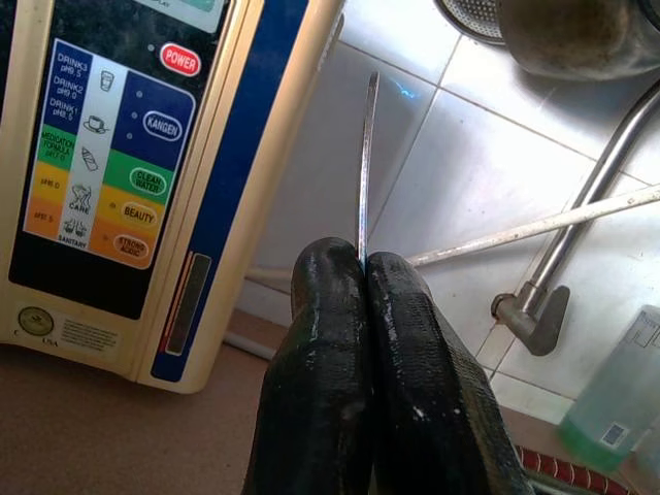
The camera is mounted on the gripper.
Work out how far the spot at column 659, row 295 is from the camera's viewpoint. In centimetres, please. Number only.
44.7
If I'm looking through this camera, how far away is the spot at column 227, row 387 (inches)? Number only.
12.7
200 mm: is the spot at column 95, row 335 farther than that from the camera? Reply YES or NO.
YES
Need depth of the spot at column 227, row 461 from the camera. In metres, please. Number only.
0.264
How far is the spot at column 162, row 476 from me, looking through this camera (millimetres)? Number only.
236
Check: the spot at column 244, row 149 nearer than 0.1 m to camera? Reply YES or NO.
NO
